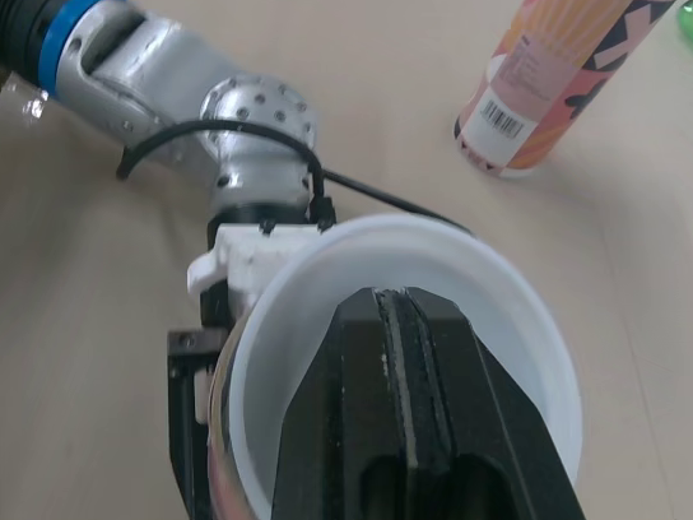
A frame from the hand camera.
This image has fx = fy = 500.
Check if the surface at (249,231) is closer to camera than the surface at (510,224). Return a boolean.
True
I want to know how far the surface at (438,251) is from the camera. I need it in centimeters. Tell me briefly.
9.8 centimeters.
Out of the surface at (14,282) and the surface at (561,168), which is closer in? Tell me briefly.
The surface at (14,282).
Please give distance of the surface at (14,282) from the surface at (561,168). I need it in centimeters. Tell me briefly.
Just about 33.2 centimeters.
